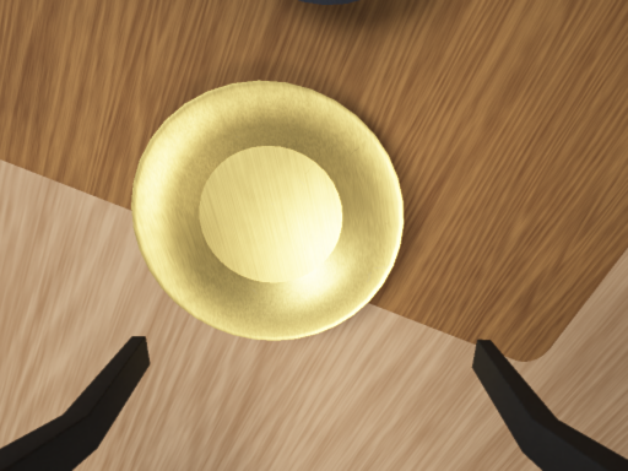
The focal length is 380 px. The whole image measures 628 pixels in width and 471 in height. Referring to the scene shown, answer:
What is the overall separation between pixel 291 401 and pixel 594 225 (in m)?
0.246

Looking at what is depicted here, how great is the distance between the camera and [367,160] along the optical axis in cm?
21.5

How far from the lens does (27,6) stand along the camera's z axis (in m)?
0.202

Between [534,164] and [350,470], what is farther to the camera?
[350,470]

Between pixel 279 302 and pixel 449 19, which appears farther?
pixel 279 302

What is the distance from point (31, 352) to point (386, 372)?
0.263 meters

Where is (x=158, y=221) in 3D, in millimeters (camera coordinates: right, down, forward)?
(-94, -9, 228)

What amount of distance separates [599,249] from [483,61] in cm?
14.7

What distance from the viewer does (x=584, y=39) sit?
20.8 centimetres

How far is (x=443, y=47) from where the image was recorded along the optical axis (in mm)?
209

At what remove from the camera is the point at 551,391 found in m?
0.291

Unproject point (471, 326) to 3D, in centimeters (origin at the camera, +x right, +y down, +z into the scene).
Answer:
(11.3, 6.5, 27.1)

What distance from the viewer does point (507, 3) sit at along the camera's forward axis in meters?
0.202

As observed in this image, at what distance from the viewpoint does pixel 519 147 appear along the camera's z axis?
22.8 cm

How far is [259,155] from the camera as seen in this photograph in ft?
0.739

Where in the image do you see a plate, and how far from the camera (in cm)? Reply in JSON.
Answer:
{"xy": [268, 210], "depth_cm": 23.7}

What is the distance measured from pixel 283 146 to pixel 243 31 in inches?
2.55

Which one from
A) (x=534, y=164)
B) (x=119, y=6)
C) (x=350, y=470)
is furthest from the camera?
(x=350, y=470)
